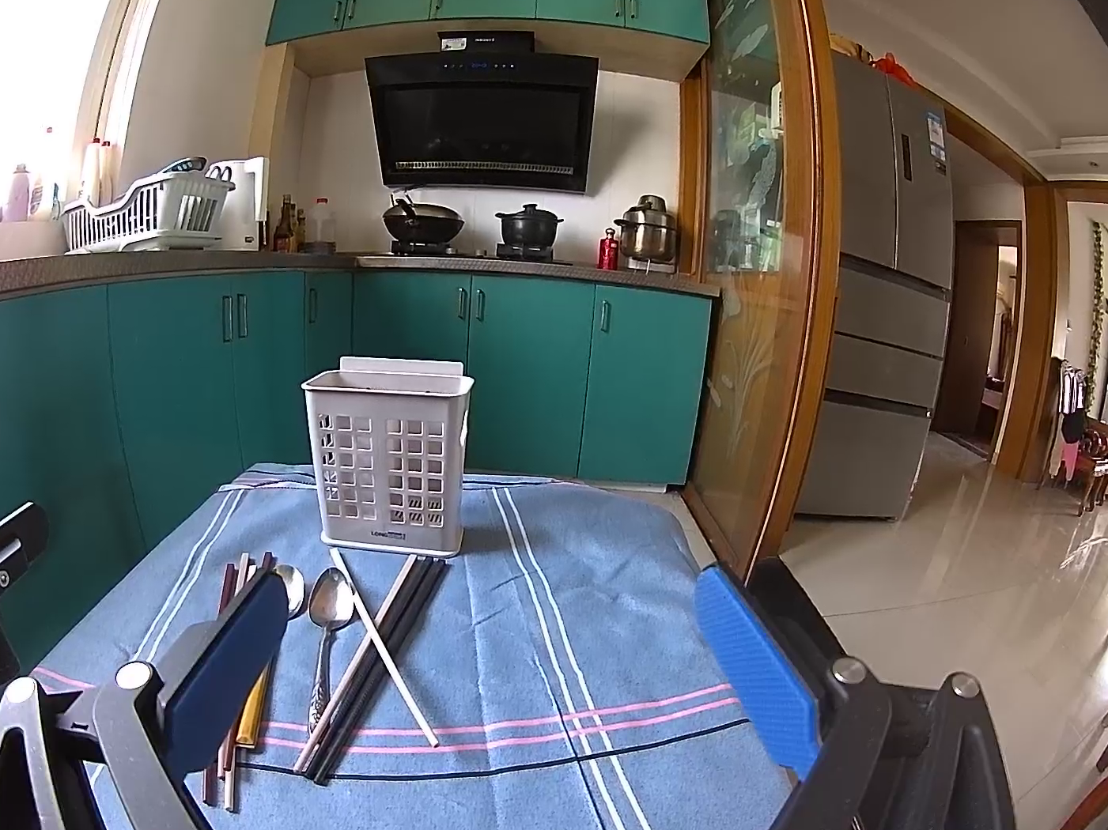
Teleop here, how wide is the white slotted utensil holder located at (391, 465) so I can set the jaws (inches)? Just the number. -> 5.5
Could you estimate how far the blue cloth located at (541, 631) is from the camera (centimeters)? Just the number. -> 35.3
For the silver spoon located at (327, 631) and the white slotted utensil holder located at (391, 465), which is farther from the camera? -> white slotted utensil holder
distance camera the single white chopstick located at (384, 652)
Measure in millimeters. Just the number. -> 301
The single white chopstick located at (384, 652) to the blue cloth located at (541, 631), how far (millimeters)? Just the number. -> 122
